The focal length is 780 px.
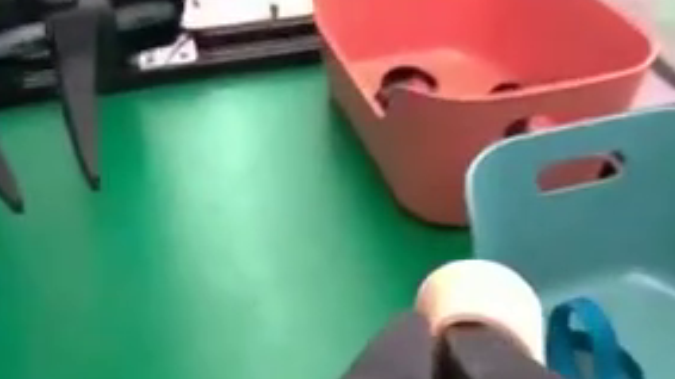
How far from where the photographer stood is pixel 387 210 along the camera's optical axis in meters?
0.567

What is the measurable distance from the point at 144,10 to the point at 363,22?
0.339 metres

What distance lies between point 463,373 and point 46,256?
0.494m

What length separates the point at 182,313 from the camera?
1.601 ft

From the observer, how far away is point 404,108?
19.13 inches

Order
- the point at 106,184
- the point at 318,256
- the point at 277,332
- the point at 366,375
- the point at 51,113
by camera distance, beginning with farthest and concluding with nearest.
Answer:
the point at 51,113 > the point at 106,184 > the point at 318,256 > the point at 277,332 > the point at 366,375

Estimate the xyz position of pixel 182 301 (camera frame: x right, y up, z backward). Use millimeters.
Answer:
(-99, -72, -496)

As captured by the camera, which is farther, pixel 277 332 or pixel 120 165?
pixel 120 165

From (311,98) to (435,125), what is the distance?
22.9 cm

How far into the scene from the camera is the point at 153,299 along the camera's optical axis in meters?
0.498

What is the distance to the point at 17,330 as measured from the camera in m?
0.478

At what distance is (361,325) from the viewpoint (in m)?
0.480

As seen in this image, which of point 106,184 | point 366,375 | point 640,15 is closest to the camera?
point 366,375

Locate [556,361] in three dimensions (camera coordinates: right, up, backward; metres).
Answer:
(0.125, -0.098, -0.436)

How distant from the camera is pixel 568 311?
1.449 feet

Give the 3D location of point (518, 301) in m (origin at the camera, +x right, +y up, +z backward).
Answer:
(0.025, -0.016, -0.106)

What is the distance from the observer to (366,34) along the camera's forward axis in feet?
2.297

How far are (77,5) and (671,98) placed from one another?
7.887 ft

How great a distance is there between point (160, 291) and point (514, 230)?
22.8cm

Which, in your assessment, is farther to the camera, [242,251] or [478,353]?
[242,251]

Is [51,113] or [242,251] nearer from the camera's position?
[242,251]

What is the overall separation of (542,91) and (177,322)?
266 millimetres

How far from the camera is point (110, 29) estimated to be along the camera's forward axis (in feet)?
1.209
